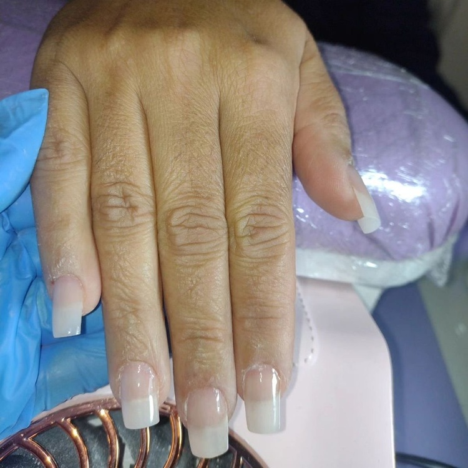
Question: How wide is the long acrylic nail @ <139, 395> from the gripper's point of view? Use cm.
Answer: 1.1 centimetres.

Question: What does the long acrylic nail @ <139, 395> measure lengthwise? Use cm.
Answer: 1.9 centimetres.

Question: Work out how far the long acrylic nail @ <139, 395> is from the camera's viewpoint. Use cm.
Answer: 19.3 centimetres.

